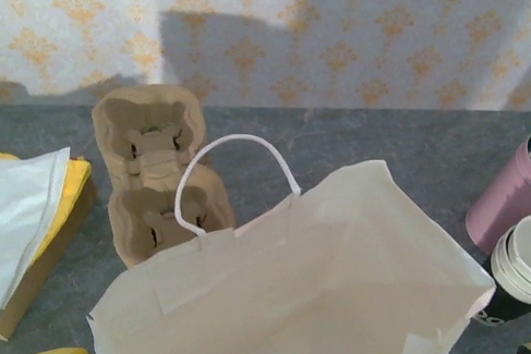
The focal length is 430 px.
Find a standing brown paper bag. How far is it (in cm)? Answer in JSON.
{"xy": [300, 317], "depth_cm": 48.9}
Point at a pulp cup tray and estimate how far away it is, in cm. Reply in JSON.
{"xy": [153, 181], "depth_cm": 40.9}
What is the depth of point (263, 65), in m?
0.65
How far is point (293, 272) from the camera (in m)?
0.36
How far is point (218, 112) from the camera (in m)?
0.69
